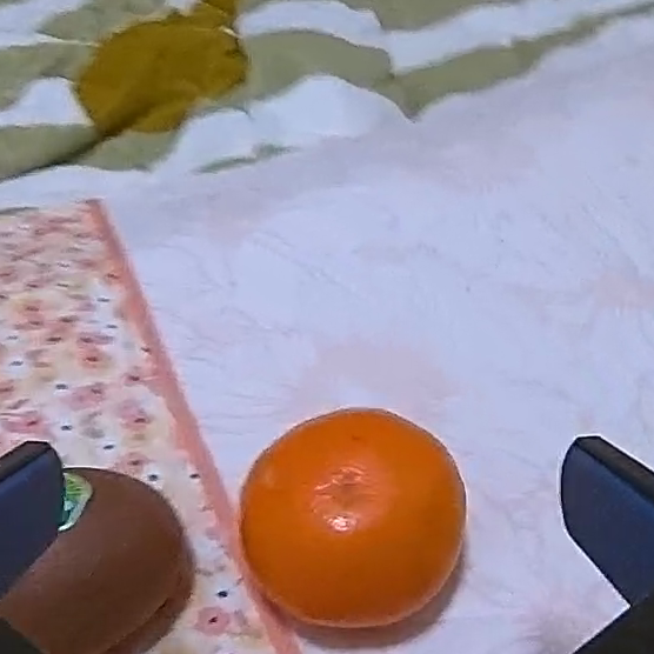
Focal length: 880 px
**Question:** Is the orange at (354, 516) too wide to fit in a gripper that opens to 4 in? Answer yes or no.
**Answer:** No.

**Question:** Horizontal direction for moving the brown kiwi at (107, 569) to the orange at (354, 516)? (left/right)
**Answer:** right

